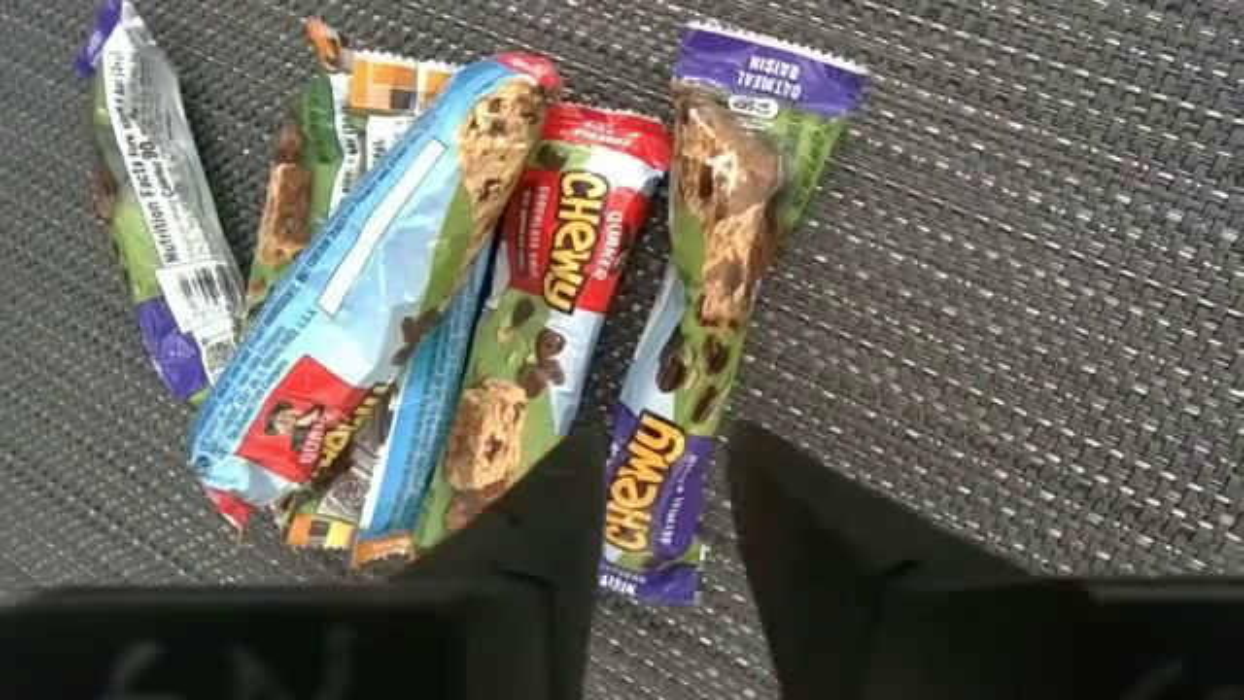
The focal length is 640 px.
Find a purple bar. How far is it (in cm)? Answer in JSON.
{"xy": [704, 292], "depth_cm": 13.0}
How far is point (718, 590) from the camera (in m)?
0.16
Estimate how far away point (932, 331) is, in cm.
14.4
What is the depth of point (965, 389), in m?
0.14
